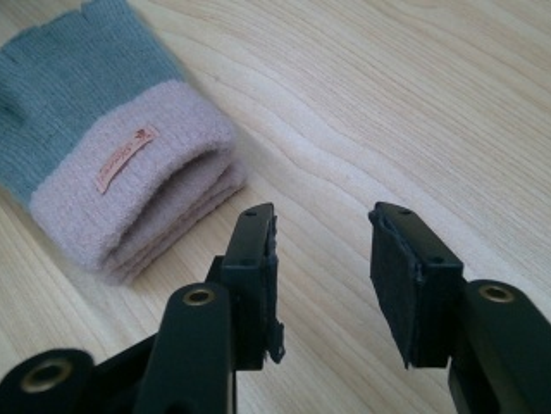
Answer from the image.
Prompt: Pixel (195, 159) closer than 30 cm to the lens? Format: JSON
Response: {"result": true}

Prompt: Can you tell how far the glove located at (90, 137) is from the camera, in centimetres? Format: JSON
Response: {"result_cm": 16}

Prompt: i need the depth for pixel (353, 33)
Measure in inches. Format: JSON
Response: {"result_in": 8}

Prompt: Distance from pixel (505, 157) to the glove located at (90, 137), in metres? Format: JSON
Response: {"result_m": 0.19}

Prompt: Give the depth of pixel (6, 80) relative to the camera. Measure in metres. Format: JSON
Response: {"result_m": 0.20}

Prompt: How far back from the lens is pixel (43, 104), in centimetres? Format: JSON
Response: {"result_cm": 20}

